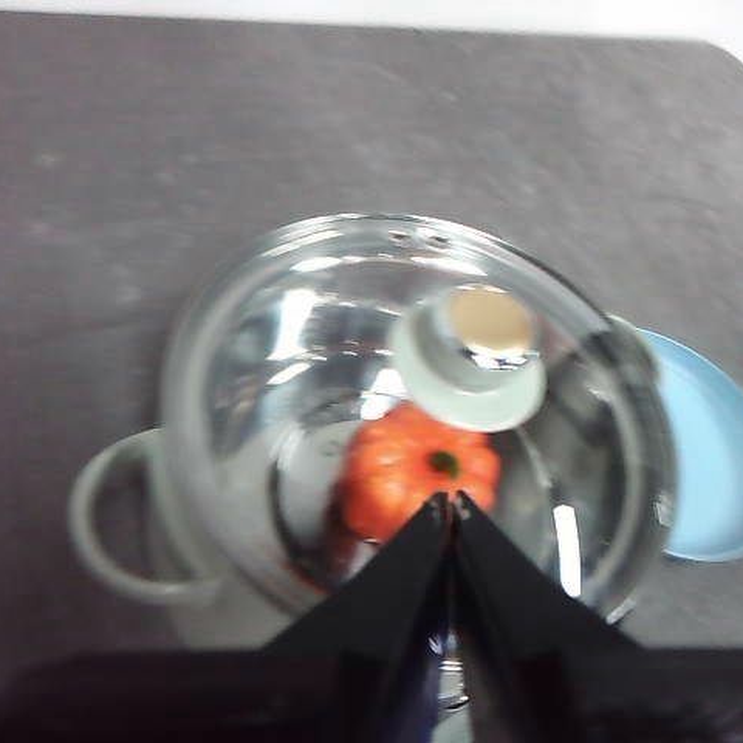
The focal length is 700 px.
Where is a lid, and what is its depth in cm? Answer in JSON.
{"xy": [353, 316], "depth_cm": 40.4}
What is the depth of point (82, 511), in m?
0.264
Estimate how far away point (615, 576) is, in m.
0.309
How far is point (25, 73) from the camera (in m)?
0.579
